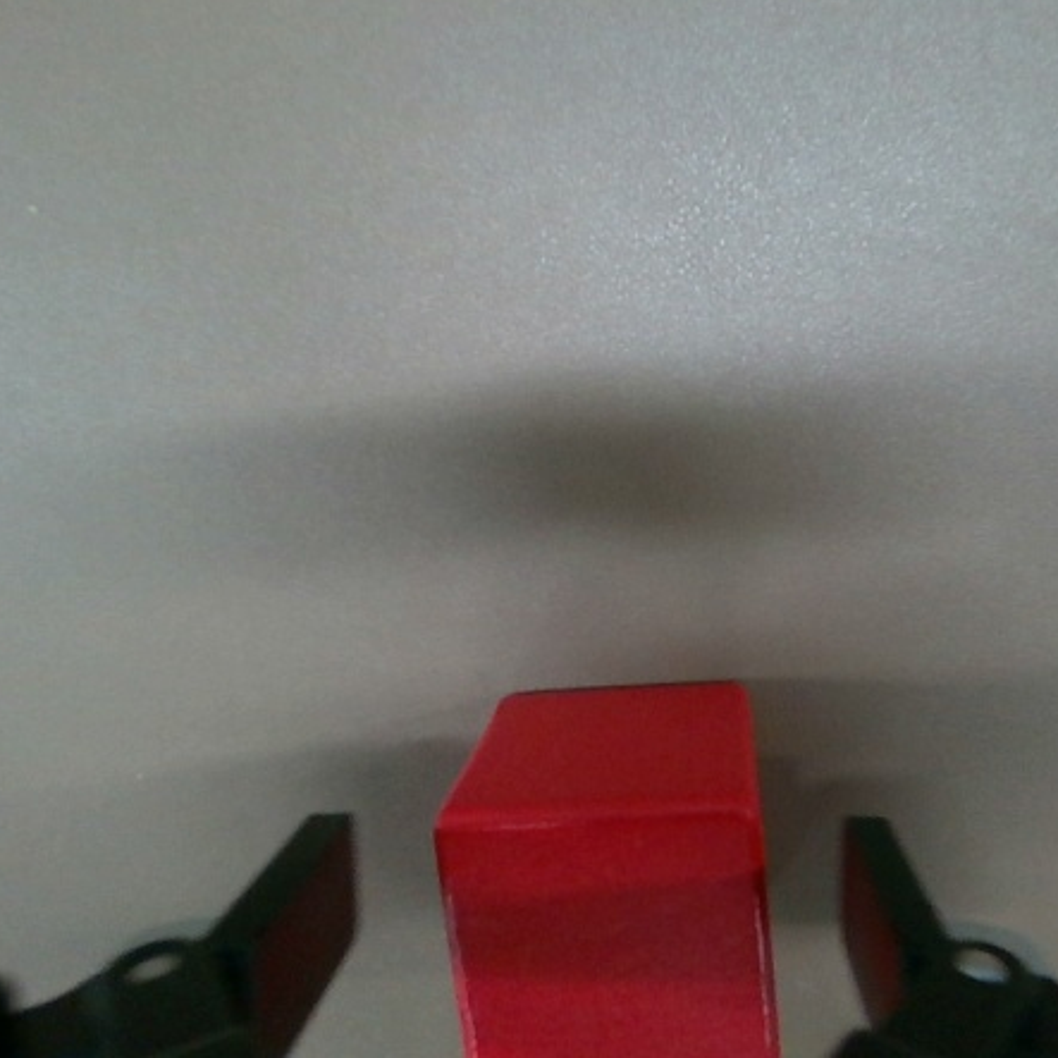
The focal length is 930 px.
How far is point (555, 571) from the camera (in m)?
0.179
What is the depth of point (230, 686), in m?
0.186
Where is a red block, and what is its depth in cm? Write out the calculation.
Pixel: (598, 825)
Endpoints: (441, 889), (763, 867)
Apparent size = sqrt((763 - 441)**2 + (889 - 867)**2) = 323 px
Actual size ~ 4.9 cm
Distance = focal length * actual size / apparent size = 930 * 4.9 / 323 = 14.1 cm
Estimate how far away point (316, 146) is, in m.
0.167
